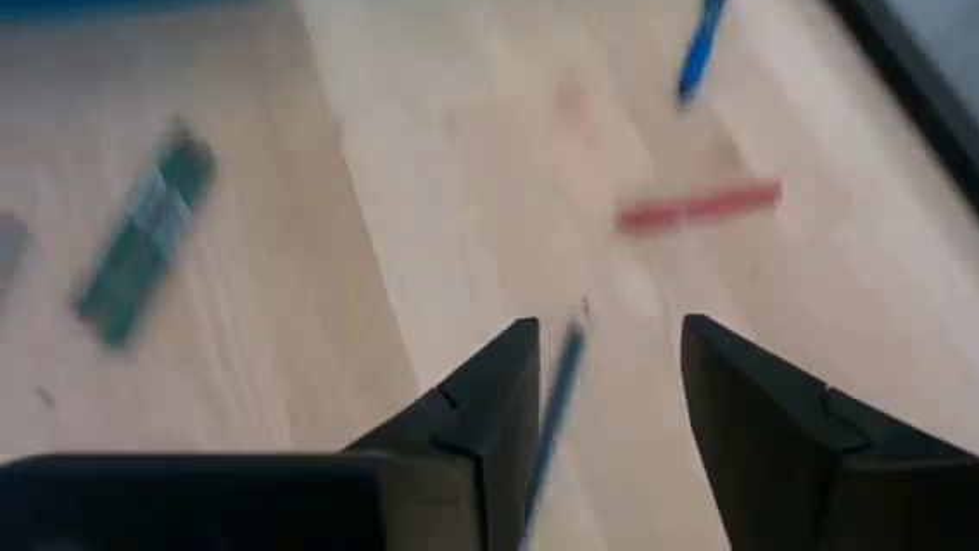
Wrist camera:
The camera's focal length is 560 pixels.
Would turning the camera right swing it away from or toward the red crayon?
Toward
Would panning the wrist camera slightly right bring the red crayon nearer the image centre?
Yes
